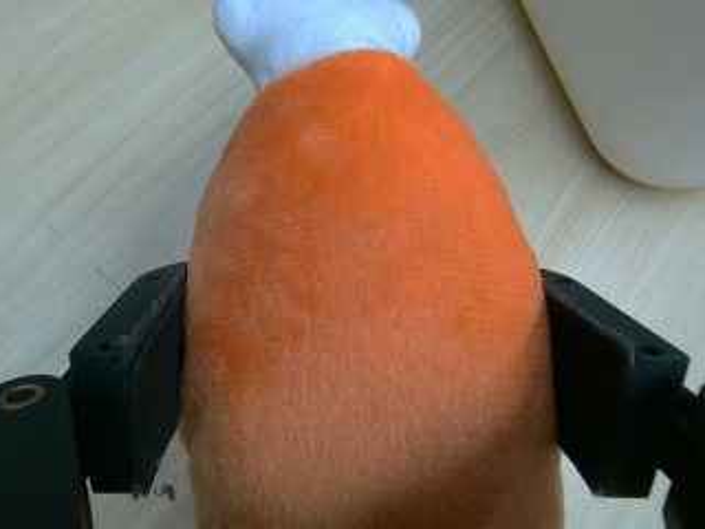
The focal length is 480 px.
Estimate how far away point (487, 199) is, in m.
0.077
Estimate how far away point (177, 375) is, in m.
0.081
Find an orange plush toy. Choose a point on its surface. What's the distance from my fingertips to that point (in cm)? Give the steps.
Where the fingertips would meet: pixel (349, 296), depth ≈ 11.4 cm
Orange plush toy: pixel (369, 406), depth ≈ 6.4 cm
Forward = object depth − fingertip depth = 6.4 − 11.4 = -5.0 cm
Right of the fingertips ≈ -0.1 cm
Down from the fingertips ≈ 1.2 cm
Straight-line distance = √(forward² + right² + down²) = √((-5.0)² + (-0.1)² + 1.2²) = 5.1 cm
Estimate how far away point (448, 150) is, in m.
0.077
